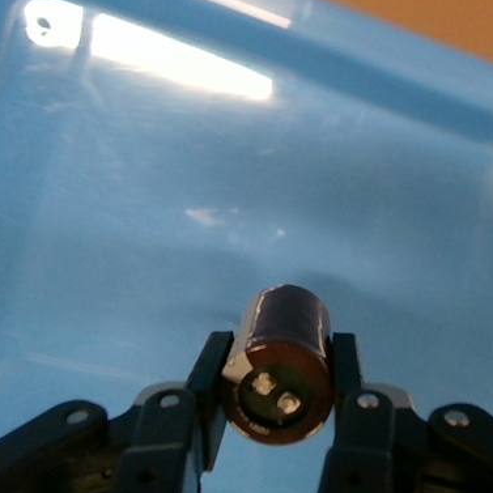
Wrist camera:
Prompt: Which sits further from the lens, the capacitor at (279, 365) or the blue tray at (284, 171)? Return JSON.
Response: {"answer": "blue tray"}

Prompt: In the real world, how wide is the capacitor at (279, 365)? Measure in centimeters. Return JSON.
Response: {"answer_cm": 2.7}

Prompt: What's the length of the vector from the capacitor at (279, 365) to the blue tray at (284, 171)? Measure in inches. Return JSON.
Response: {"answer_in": 3.5}

